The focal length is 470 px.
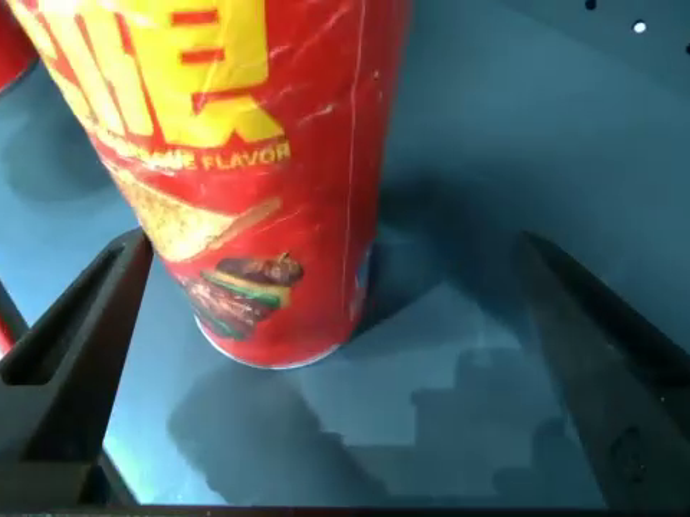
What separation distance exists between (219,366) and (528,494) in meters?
0.110

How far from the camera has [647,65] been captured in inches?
9.16

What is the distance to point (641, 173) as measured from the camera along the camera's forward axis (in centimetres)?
21.1

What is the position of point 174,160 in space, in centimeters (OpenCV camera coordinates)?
(-2.7, -1.6, 7.3)

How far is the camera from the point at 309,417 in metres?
0.163

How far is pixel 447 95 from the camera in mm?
234

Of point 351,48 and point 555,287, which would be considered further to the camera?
point 555,287

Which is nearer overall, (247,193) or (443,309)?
(247,193)

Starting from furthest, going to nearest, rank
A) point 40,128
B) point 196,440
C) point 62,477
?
point 40,128, point 196,440, point 62,477

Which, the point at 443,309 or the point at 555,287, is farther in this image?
the point at 443,309

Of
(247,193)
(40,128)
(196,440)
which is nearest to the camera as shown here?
(247,193)

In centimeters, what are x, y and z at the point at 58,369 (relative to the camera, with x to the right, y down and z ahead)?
(-4.8, 1.9, 7.4)

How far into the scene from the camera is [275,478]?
154 millimetres

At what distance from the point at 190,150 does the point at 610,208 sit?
0.188m

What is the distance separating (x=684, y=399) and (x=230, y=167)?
0.080 meters

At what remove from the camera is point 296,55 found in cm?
6.2

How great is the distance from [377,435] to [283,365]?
0.039m

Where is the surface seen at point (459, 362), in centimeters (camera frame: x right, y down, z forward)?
(4.0, 3.7, 17.1)

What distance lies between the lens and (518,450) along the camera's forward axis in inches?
6.16

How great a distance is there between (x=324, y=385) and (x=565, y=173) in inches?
5.48

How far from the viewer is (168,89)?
0.061 m

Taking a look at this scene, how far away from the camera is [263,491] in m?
0.151

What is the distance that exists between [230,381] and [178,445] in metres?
0.028
